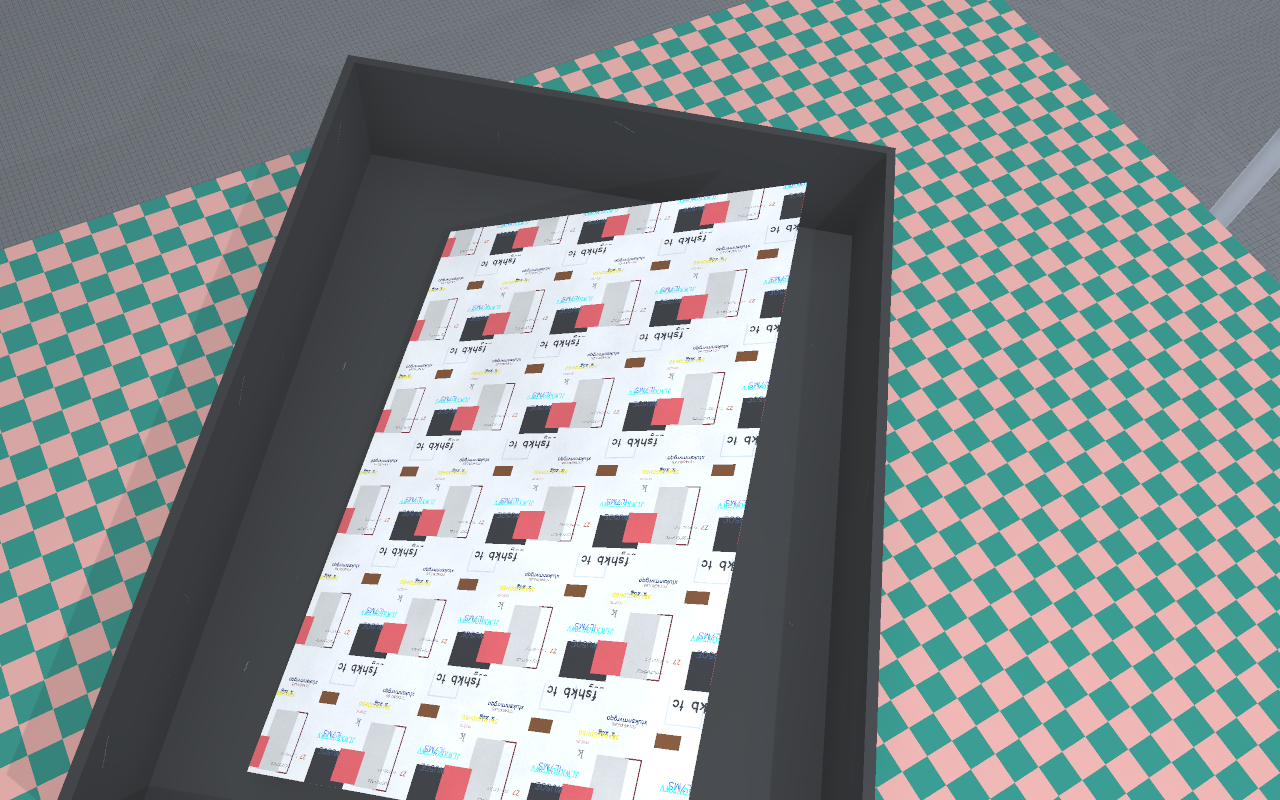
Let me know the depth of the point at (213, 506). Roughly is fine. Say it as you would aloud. Nineteen inches
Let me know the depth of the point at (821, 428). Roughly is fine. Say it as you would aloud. Twenty-three inches
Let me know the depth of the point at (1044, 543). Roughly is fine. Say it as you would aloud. Twenty-two inches
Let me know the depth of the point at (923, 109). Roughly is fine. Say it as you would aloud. Twenty-eight inches
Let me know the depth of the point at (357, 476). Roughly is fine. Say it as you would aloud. Twenty-one inches
